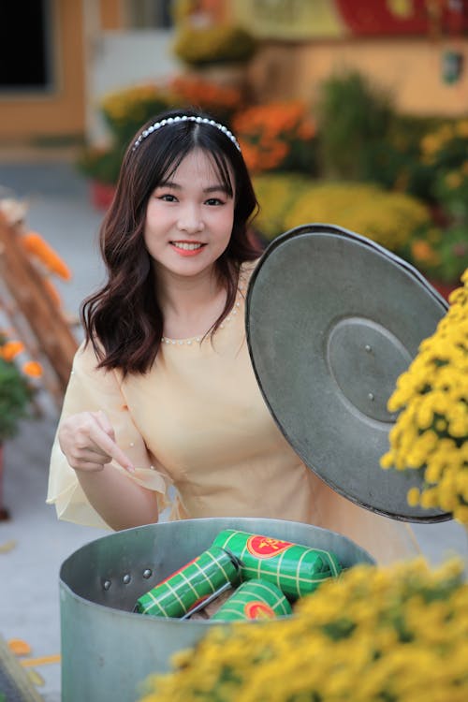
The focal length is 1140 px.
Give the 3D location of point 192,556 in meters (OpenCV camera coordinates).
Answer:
(-0.07, 0.37, 2.04)

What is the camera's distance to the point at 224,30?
1170 cm

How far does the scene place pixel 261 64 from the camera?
1216 cm

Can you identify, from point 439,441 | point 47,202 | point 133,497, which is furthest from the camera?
point 47,202

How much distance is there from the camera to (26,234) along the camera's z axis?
5.04 metres

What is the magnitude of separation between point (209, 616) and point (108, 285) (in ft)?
2.71

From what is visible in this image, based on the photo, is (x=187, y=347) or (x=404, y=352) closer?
(x=404, y=352)

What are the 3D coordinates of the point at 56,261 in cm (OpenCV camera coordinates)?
(-75, -38, 486)

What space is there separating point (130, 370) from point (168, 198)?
38 cm

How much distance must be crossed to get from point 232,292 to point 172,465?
1.28 feet

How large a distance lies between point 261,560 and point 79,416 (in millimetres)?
408

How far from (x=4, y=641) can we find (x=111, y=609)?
1724mm

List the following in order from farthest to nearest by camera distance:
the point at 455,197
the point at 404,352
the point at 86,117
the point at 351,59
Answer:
the point at 86,117 → the point at 351,59 → the point at 455,197 → the point at 404,352

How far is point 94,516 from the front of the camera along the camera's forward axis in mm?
2363

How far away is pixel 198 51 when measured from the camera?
1188cm

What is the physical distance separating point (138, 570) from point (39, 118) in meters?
19.9

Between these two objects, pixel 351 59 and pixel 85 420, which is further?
pixel 351 59

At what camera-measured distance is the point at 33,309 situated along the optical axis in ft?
15.4

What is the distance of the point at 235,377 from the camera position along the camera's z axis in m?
2.39

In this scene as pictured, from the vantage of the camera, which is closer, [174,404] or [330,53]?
[174,404]

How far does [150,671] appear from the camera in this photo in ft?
5.27

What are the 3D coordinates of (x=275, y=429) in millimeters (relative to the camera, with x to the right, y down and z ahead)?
(87, 163, 2381)

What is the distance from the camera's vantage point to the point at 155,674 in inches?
62.0
